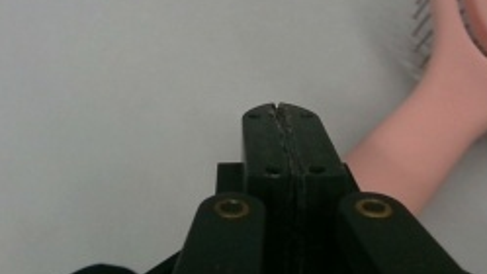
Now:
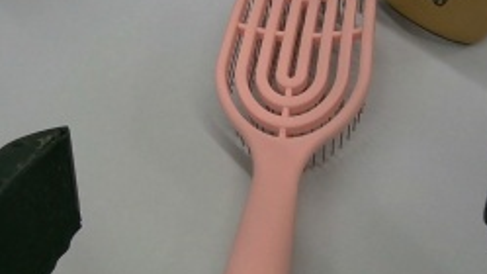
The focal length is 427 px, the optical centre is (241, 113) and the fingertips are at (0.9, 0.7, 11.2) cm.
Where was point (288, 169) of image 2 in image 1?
[472, 111]
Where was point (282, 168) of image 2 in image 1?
[465, 104]
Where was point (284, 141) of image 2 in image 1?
out of view
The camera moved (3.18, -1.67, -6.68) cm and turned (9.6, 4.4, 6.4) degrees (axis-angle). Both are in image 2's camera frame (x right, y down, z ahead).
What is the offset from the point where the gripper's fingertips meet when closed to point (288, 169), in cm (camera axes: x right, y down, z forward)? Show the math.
In image 1: (472, 111)
Lens distortion: small
Corrected for the turn = (472, 111) rotated by (-9.6, -4.4, -6.4) degrees = (435, 158)
Disparity in x = 435 - 288 = 147 px
Pixels from centre = 435 - 241 = 194 px
Depth = (focal length · move right - pixels from centre · move ahead) / disparity = (427 · 3.18 - 194 · (-6.68)) / 147 = (1357.86 - (-1295.92)) / 147 = 2653.78 / 147 = 18.1 cm
Right of the camera = (x - centre x) · depth / focal length = (288 - 241) · 18.1 / 427 = 2.0 cm
Down from the camera = (y - centre y) · depth / focal length = (169 - 113) · 18.1 / 427 = 2.4 cm
Offset = (right, down, depth) - fingertips = (2.0, 2.4, 18.1) - (0.9, 0.7, 11.2) = (1.1, 1.7, 6.9) cm
Between the fingers? no
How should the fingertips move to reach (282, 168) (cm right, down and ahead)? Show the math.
In image 1: (465, 104)
Lens distortion: small
Corrected for the turn = (465, 104) rotated by (-9.6, -4.4, -6.4) degrees = (427, 152)
Disparity in x = 427 - 282 = 145 px
Pixels from centre = 427 - 241 = 186 px
Depth = (focal length · move right - pixels from centre · move ahead) / disparity = (427 · 3.18 - 186 · (-6.68)) / 145 = (1357.86 - (-1242.48)) / 145 = 2600.34 / 145 = 17.9 cm
Right of the camera = (x - centre x) · depth / focal length = (282 - 241) · 17.9 / 427 = 1.7 cm
Down from the camera = (y - centre y) · depth / focal length = (168 - 113) · 17.9 / 427 = 2.3 cm
Offset = (right, down, depth) - fingertips = (1.7, 2.3, 17.9) - (0.9, 0.7, 11.2) = (0.8, 1.6, 6.7) cm
Between the fingers? no
